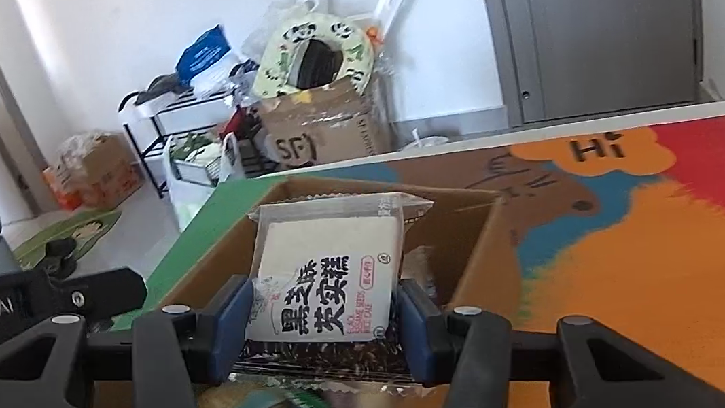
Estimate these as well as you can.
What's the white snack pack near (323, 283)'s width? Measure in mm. 38mm
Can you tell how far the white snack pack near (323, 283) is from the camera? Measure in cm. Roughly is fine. 13cm
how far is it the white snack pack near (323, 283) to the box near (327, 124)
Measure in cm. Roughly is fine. 166cm
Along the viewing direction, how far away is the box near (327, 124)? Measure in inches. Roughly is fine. 70in
